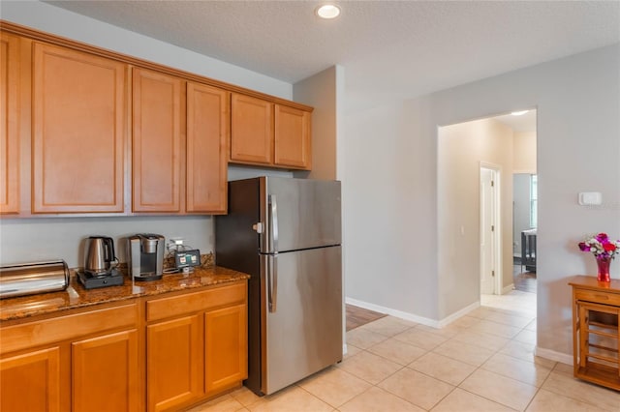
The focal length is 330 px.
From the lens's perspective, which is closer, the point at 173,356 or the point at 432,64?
the point at 173,356

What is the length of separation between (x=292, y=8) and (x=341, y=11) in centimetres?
33

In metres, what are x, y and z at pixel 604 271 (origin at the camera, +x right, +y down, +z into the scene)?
(2.30, 0.51, 2.55)

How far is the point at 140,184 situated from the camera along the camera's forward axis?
229 centimetres

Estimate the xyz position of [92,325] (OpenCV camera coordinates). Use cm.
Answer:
(-121, 67, 182)

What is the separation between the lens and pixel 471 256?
4422 mm

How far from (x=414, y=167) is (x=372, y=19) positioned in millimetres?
2078

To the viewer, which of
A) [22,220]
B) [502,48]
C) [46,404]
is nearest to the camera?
[46,404]

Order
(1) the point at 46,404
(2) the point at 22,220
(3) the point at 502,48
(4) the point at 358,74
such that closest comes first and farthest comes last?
(1) the point at 46,404 → (2) the point at 22,220 → (3) the point at 502,48 → (4) the point at 358,74

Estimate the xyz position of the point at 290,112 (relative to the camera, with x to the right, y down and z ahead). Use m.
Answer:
(-0.19, -0.90, 3.13)

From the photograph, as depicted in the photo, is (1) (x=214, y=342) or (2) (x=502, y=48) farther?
(2) (x=502, y=48)

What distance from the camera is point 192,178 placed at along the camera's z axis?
252 cm

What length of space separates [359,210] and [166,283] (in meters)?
2.97

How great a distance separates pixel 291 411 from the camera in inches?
88.5

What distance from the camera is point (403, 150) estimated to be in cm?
411

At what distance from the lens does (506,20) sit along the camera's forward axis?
2303 millimetres

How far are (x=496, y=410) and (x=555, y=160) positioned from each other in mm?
2146

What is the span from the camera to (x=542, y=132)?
9.86ft

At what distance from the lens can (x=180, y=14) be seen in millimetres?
2240

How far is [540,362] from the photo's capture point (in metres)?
2.91

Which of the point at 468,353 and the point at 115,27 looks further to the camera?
the point at 468,353

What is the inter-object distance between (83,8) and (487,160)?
4845 millimetres

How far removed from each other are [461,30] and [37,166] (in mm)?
2976
